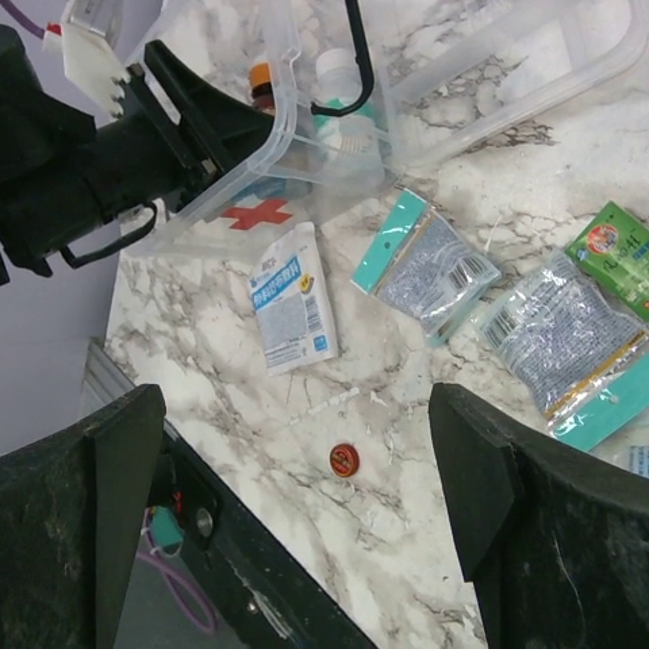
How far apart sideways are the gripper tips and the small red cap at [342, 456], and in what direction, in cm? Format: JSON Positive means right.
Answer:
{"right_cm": 2.6}
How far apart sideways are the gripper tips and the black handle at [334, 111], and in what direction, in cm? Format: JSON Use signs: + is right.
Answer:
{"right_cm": 2.1}
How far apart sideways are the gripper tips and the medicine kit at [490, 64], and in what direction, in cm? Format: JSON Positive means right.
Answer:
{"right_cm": 11.9}
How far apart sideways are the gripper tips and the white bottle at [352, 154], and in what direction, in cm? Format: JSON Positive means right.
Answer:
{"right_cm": 3.3}
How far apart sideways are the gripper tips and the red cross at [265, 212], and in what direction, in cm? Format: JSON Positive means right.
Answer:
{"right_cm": -3.1}
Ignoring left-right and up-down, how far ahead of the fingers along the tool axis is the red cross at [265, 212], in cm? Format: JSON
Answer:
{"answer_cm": 24.5}
